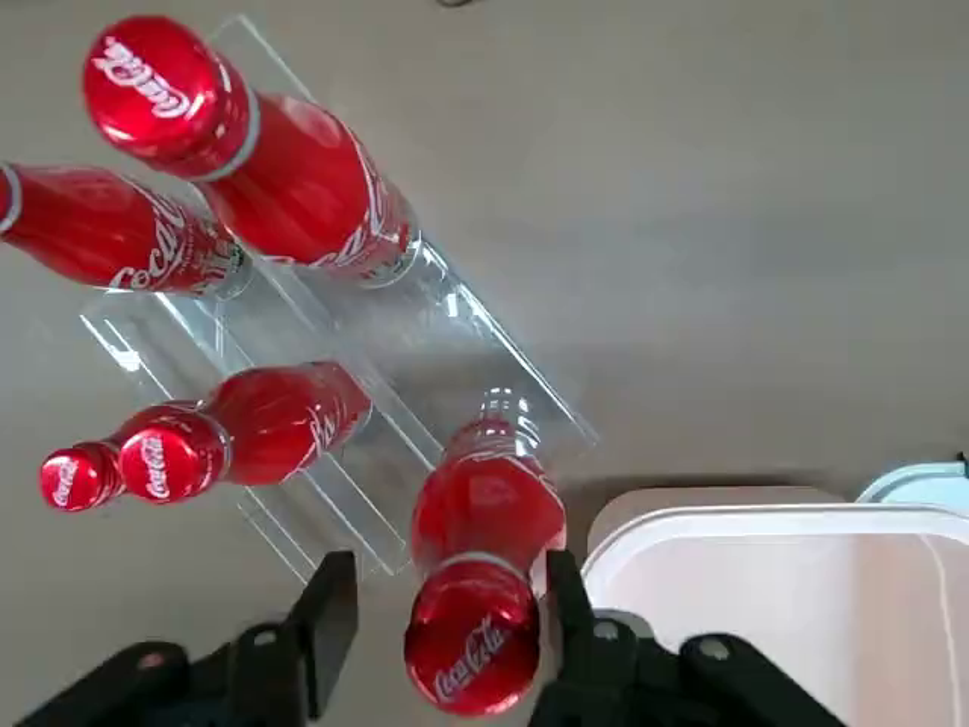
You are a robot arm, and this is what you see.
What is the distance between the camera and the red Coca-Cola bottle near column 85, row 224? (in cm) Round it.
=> 23 centimeters.
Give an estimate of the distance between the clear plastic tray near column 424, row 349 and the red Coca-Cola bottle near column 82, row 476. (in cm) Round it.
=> 24 centimeters.
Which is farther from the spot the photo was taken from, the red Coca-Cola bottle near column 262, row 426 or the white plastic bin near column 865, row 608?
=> The white plastic bin.
